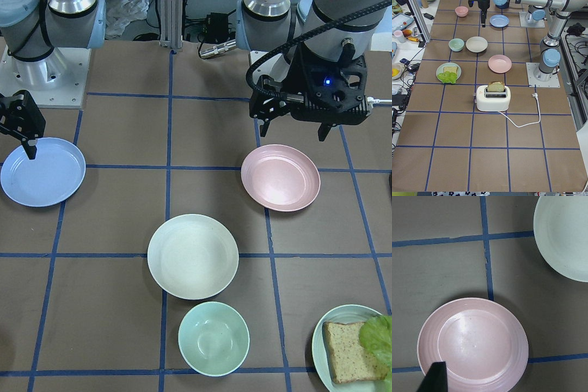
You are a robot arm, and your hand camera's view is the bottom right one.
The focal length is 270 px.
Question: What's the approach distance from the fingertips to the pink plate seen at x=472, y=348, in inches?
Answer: 13 in

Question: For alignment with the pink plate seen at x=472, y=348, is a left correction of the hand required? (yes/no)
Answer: yes

